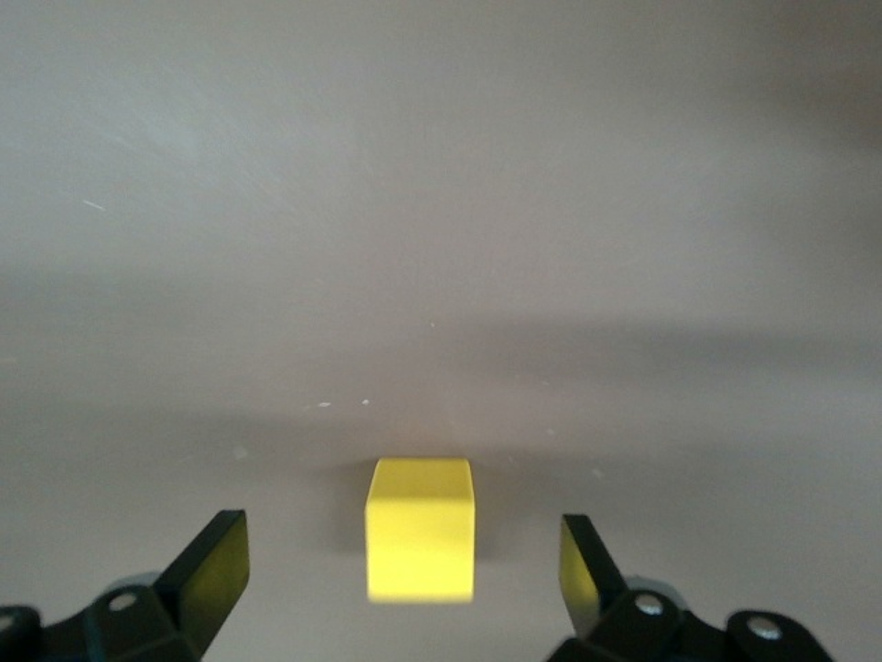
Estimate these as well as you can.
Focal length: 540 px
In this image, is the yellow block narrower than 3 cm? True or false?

False

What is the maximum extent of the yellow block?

Lengthwise, the yellow block comes in at around 6.9 cm.

